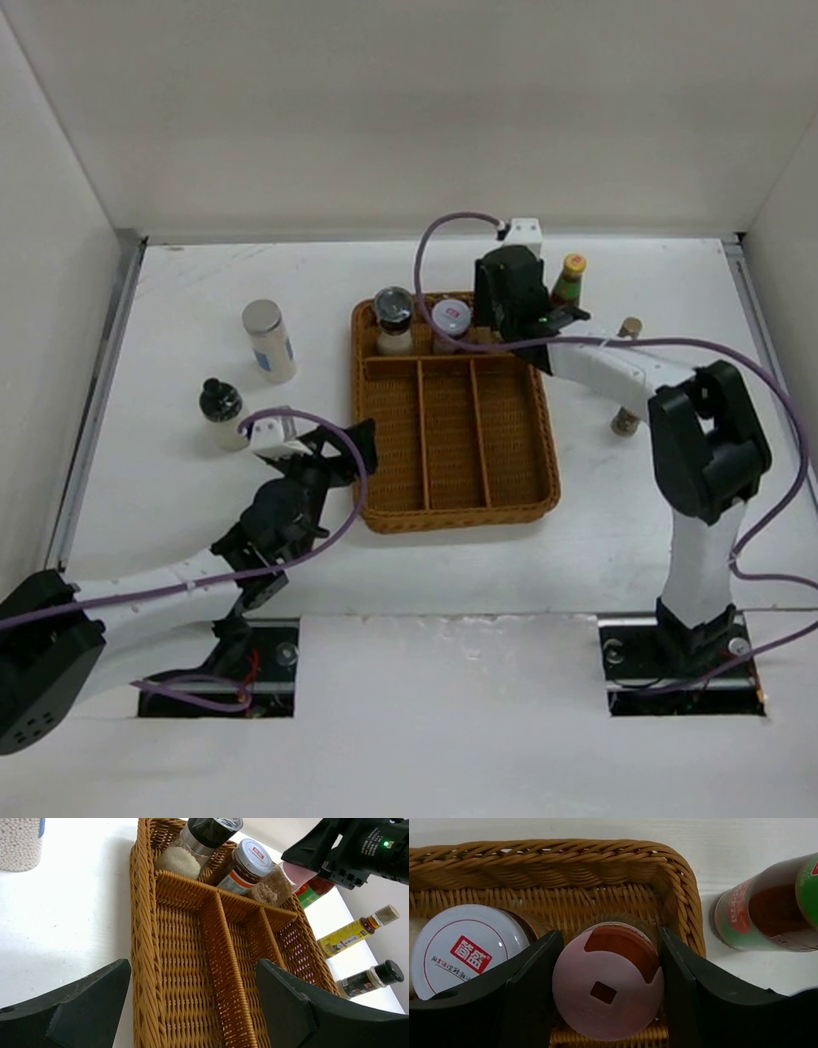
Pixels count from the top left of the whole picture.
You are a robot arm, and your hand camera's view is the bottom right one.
Relative to my fingertips, how far to the side is the white-lidded jar at (467,950)? Round it. -> Should be 7 centimetres left.
Please find the distance between the pink-lidded jar at (604,990) and the gripper's fingertips. Round it. -> About 4 centimetres from the pink-lidded jar at (604,990).
